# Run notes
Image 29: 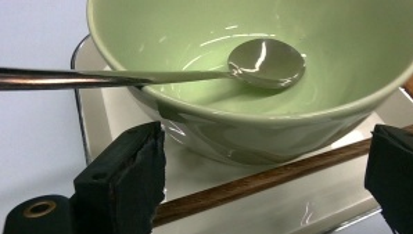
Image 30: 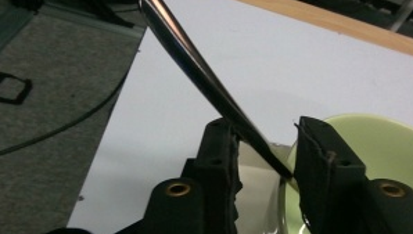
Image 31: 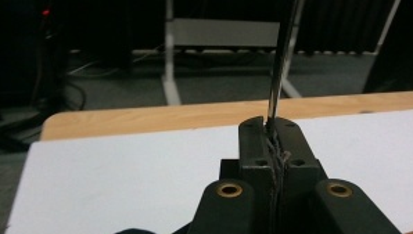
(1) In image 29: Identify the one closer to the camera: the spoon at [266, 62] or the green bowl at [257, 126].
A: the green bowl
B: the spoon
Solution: A
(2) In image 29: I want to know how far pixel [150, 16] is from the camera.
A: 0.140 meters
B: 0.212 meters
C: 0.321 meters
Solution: A
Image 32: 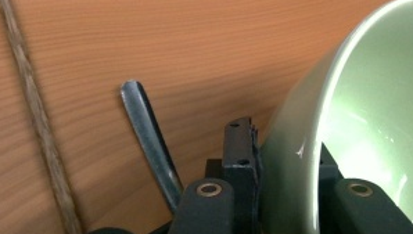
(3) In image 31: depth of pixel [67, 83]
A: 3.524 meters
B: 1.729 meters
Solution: B
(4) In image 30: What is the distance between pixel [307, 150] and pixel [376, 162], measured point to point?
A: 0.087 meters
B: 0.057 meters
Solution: A
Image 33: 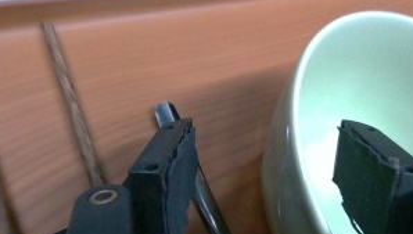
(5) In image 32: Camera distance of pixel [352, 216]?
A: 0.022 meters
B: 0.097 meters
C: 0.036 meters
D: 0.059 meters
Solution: D
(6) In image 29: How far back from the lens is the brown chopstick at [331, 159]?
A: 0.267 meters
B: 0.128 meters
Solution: B
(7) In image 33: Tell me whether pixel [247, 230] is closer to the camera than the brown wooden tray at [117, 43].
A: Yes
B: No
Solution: A
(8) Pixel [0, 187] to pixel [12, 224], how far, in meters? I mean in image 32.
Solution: 0.013 meters
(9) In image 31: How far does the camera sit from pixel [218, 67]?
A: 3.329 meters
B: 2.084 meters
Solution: B
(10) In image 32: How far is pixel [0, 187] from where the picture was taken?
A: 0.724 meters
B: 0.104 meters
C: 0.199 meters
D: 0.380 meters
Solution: B
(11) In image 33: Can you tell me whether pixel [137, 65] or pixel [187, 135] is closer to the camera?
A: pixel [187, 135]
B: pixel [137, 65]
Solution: A
